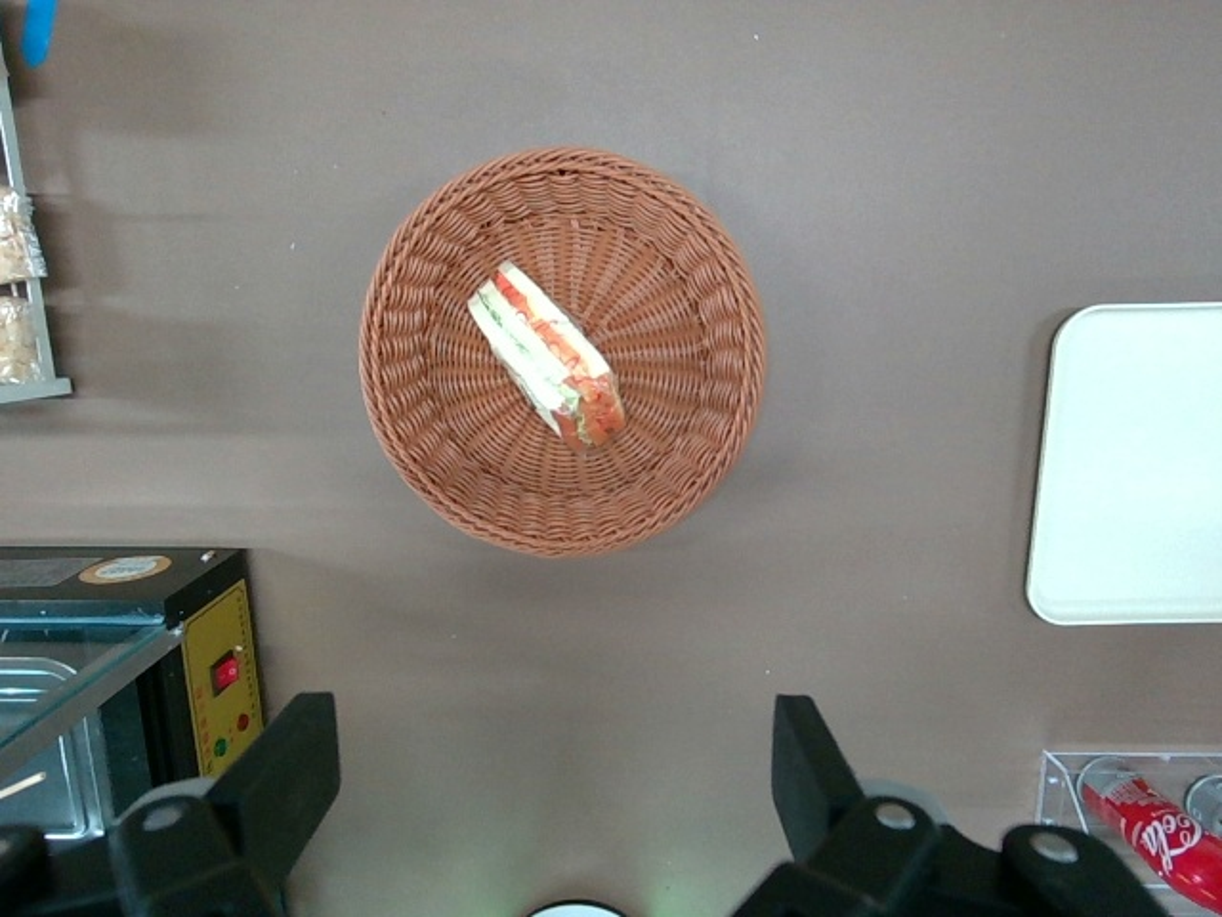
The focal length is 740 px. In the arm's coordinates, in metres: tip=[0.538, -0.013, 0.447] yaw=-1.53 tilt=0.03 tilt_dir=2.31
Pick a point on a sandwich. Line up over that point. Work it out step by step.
Sandwich: pixel (547, 354)
Where the gripper would land: (612, 432)
Error right in the image: about -0.039 m
Error up in the image: about 0.065 m
Image right, in the arm's axes = (cos(yaw), sin(yaw)) = (cos(-1.53), sin(-1.53)) = (0.041, -0.999)
Image up, in the arm's axes = (-sin(yaw), cos(yaw)) = (0.999, 0.041)
Move = error right * image right + error up * image up = -0.039 * (0.041, -0.999) + 0.065 * (0.999, 0.041) = (0.063, 0.042) m
Goal = tip + move = (0.538, -0.013) + (0.063, 0.042) = (0.601, 0.029) m
Length of the move = sqrt(0.063^2 + 0.042^2) = 0.076 m
Already lined up (within 0.02 m)? 0.076 >= 0.02, so no
